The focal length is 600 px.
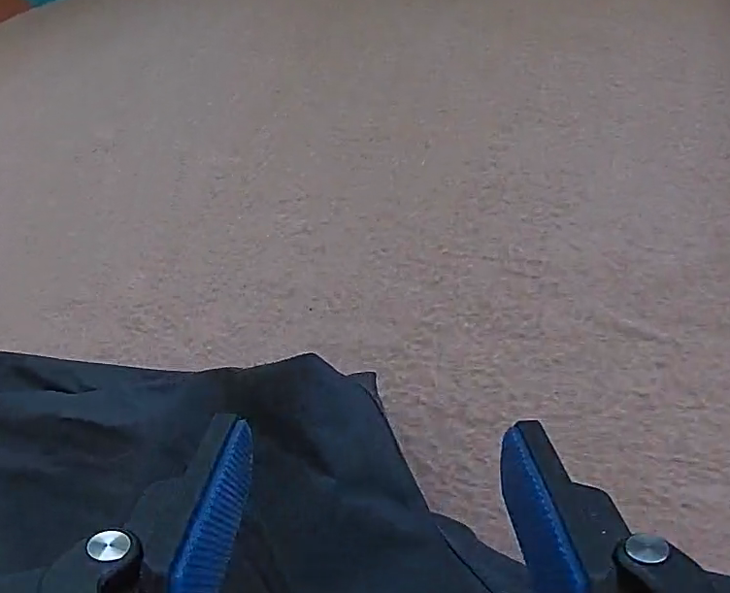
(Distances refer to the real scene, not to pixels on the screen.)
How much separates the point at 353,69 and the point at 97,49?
0.205m

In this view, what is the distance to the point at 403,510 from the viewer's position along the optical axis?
0.149m

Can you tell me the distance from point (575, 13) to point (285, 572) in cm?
23.8

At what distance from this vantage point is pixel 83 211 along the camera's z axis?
25.5 cm

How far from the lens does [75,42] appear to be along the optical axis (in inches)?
14.16

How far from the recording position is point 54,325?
226 millimetres

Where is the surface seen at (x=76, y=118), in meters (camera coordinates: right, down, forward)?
(-0.164, -0.100, 0.302)

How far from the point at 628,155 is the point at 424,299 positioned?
87mm

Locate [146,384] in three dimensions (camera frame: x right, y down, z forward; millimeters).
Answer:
(-75, 30, 194)

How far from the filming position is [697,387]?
0.146 meters

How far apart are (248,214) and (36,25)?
0.366 metres

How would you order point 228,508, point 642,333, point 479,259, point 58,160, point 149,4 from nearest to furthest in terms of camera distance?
point 228,508 → point 642,333 → point 479,259 → point 58,160 → point 149,4

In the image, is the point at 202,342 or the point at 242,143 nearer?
the point at 202,342

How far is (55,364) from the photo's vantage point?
213 millimetres

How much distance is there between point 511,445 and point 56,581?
0.263 feet

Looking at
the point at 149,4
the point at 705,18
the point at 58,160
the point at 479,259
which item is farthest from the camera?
the point at 149,4

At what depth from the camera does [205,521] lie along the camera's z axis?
86mm

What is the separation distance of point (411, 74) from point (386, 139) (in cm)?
3.7

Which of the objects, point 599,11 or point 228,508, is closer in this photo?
point 228,508

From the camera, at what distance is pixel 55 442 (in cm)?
19.0

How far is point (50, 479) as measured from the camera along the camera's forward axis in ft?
0.606

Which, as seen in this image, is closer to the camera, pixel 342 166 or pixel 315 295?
pixel 315 295

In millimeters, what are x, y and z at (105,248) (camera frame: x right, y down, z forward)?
(-110, -20, 237)
